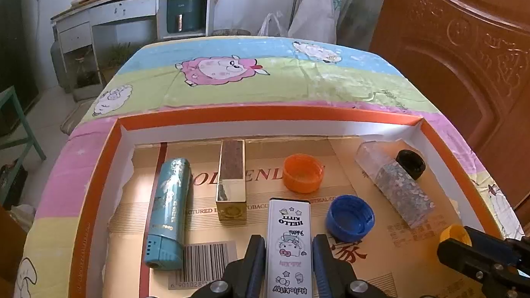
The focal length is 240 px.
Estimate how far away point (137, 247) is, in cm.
11.6
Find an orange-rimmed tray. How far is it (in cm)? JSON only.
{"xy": [269, 112], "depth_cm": 18.4}
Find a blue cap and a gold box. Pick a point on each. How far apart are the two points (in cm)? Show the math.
Blue cap: pixel (350, 218), depth ≈ 14.9 cm
Gold box: pixel (231, 185), depth ≈ 13.8 cm
Gap across the image ≈ 7.7 cm
Depth gap = 14.9 - 13.8 = 1.1 cm
Total distance = √(gap across the image² + depth gap²) = √(7.7² + 1.1²) = 7.8 cm
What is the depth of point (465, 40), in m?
0.42
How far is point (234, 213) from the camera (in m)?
0.14
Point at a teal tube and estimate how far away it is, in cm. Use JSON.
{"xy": [168, 214], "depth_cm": 12.3}
